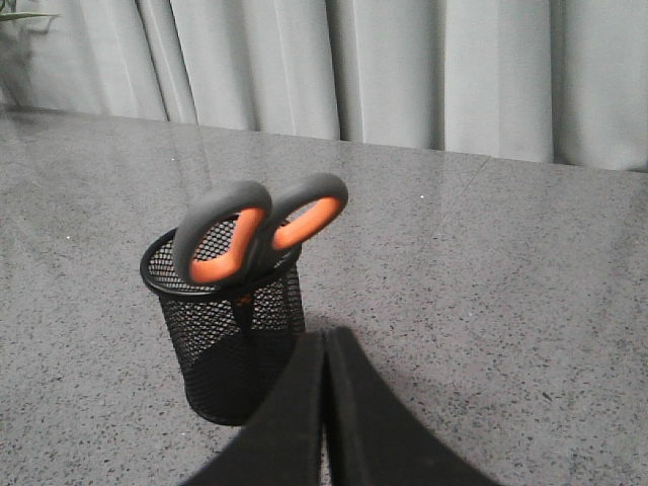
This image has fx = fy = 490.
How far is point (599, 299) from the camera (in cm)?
35.9
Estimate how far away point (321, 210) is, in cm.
22.2
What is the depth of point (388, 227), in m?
0.479
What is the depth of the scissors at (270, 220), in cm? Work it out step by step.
Physical size ≈ 7.9 cm
Opposite edges: (172, 259), (347, 191)
Size in pixels = √((347 - 172)² + (259 - 191)²) = 188 px
Distance = focal length · physical size / size in pixels = 490 · 7.9 / 188 = 20.6 cm
